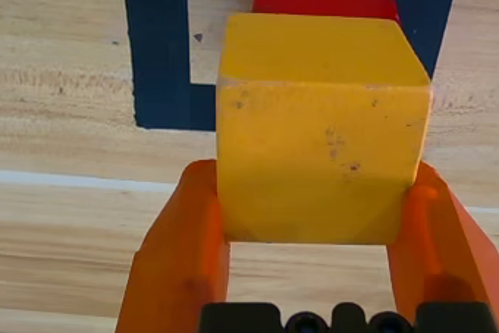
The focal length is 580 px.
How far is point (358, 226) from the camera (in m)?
0.133
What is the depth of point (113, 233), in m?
0.247
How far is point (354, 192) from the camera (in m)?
0.128
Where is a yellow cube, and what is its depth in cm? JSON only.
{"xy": [323, 96], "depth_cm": 11.5}
